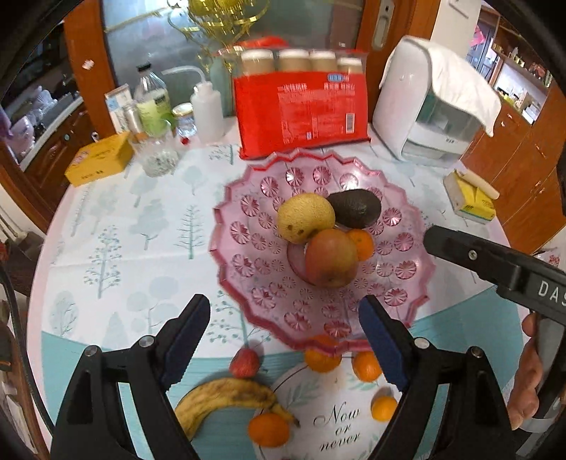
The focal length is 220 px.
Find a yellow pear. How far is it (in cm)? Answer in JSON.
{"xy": [305, 218], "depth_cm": 25.0}
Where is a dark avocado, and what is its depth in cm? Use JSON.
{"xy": [355, 208], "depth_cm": 27.0}
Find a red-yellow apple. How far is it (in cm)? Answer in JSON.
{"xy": [330, 257], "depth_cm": 22.4}
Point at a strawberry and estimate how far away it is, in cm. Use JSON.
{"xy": [244, 362], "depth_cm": 19.6}
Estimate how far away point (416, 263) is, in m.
0.240
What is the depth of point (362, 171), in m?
0.305
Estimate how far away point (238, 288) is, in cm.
20.0
